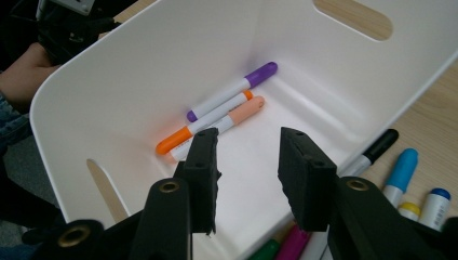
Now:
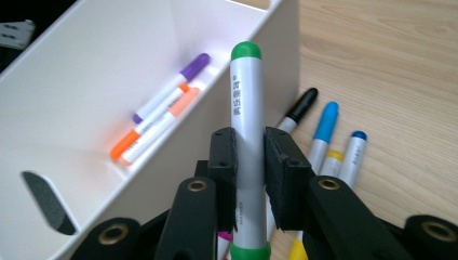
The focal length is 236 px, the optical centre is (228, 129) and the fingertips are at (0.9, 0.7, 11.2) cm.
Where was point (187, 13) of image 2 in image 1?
[272, 18]
